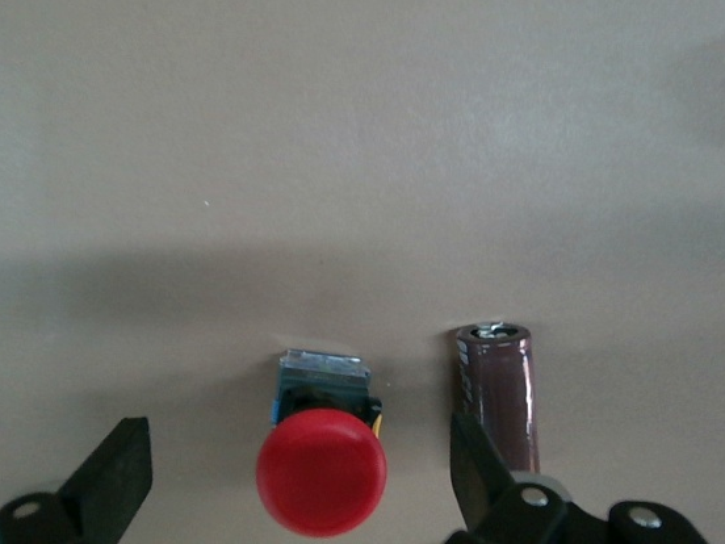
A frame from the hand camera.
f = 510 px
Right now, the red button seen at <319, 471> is 15 mm from the gripper tips.
